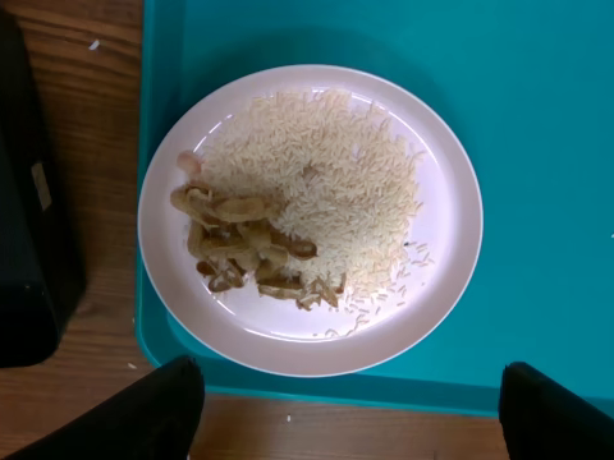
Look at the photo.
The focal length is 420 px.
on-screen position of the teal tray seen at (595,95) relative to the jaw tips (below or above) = above
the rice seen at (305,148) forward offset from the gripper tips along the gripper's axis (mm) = 141
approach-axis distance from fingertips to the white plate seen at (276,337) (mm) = 138
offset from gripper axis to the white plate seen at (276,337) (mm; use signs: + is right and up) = -48, -105
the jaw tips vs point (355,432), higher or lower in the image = higher
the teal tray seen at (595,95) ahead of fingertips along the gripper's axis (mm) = 169
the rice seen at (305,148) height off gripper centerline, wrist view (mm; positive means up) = +16
